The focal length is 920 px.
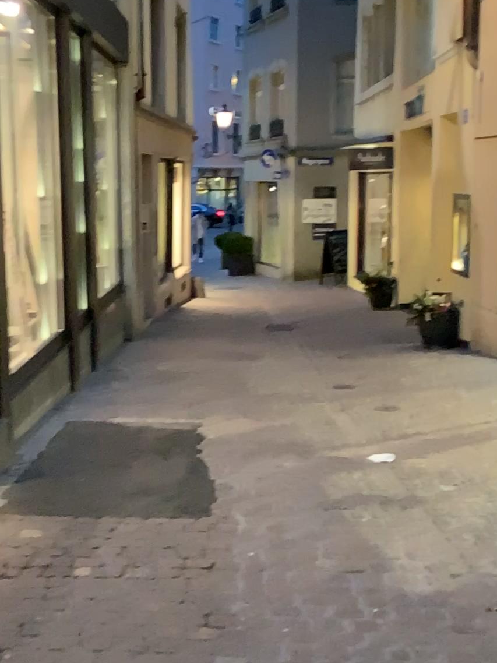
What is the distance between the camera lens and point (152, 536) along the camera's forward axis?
396 cm

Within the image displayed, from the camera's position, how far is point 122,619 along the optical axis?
10.3 ft

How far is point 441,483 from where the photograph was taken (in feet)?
15.8

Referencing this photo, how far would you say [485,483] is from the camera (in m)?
4.80

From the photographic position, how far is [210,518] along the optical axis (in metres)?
4.23

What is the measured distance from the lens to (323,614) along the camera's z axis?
323 cm

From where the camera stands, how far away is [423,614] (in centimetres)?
326

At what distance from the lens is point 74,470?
4892 millimetres
